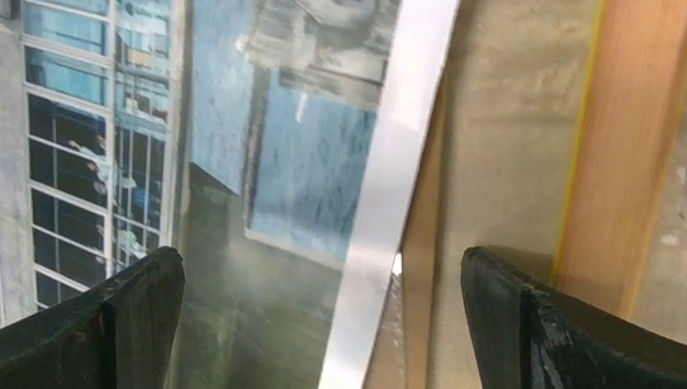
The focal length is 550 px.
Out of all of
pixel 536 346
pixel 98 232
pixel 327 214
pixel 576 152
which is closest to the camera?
pixel 536 346

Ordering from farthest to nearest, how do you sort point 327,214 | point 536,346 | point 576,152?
point 327,214 → point 576,152 → point 536,346

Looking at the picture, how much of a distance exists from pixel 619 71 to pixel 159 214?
0.455ft

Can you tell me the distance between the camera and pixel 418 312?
0.160 metres

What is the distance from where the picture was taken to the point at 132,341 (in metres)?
0.109

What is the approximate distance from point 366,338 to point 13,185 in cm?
14.4

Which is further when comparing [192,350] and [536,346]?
[192,350]

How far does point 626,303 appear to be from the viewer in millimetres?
140

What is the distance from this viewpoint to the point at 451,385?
16.6 centimetres

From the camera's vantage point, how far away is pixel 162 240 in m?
0.183

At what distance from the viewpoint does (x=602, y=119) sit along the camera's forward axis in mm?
129

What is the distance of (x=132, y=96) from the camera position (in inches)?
6.66

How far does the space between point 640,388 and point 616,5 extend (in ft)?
0.287

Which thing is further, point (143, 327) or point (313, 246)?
point (313, 246)

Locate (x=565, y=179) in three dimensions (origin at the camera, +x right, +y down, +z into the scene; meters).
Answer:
(0.054, -0.004, 0.136)

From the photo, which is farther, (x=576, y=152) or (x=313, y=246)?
(x=313, y=246)

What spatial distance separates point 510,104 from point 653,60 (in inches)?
1.24

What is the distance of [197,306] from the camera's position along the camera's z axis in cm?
18.6

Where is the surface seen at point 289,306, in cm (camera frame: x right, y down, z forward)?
(-1.7, 3.5, 17.2)

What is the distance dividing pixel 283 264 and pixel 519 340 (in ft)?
0.263

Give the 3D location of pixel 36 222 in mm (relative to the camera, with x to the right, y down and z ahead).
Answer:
(-116, 11, 204)

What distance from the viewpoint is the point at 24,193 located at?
0.201 meters

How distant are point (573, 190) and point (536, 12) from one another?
0.044 m
